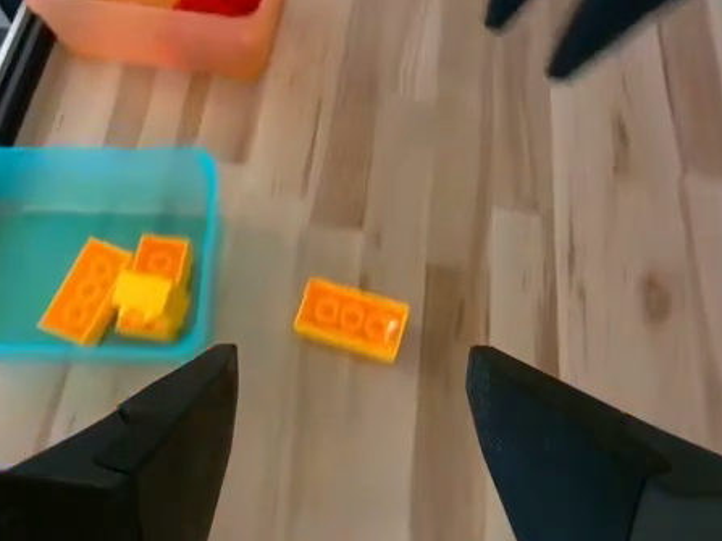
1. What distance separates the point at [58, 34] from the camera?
39.1 centimeters
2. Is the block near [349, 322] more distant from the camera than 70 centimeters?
No
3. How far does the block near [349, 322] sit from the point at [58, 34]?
32.2 centimeters
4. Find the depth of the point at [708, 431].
33.2 centimeters
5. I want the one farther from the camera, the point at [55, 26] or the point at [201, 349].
The point at [55, 26]
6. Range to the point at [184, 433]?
7.0 centimeters
